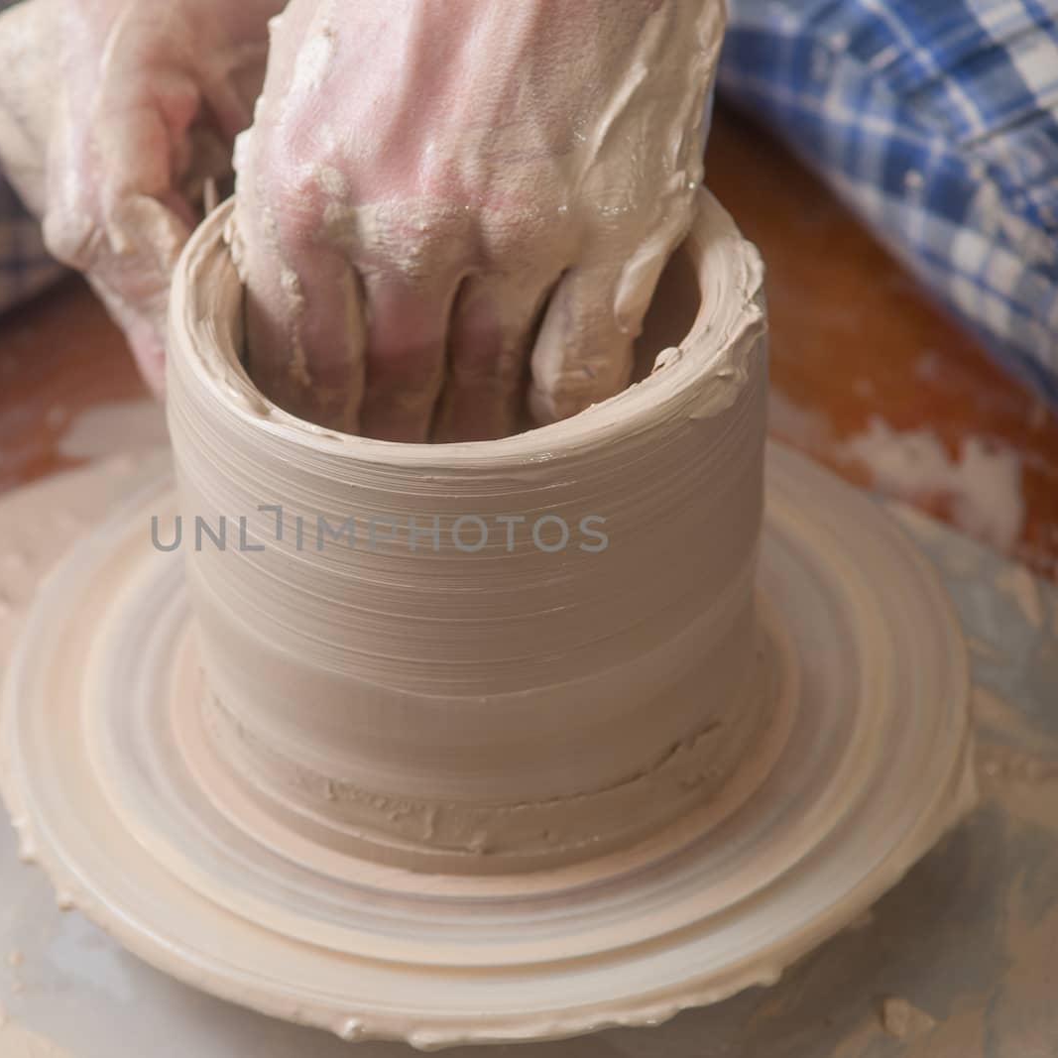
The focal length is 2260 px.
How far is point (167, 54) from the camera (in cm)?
53.3
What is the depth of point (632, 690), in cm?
45.8
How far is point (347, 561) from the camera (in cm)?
43.7
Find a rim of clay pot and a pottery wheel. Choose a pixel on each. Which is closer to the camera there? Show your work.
Rim of clay pot: at (549, 441), depth ≈ 42.3 cm
Pottery wheel: at (524, 927), depth ≈ 46.8 cm
Comparison: 42.3 < 46.8
Closer: rim of clay pot
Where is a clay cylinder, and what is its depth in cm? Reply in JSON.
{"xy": [483, 590], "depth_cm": 43.4}
